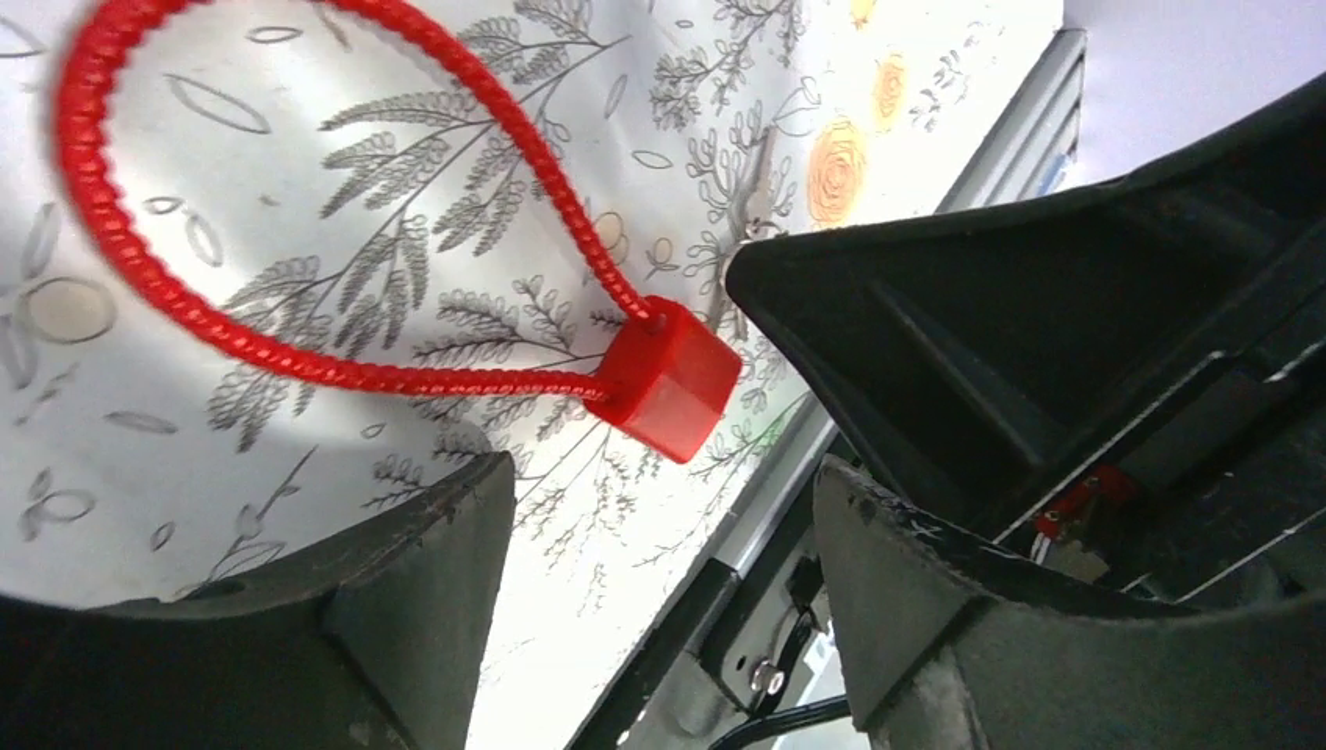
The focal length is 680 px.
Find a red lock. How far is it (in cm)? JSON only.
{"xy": [670, 367], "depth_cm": 15.9}
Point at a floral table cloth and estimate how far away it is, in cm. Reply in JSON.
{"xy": [338, 202], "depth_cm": 11.2}
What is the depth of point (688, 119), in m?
0.169
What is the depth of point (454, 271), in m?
0.132
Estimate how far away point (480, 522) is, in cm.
12.4
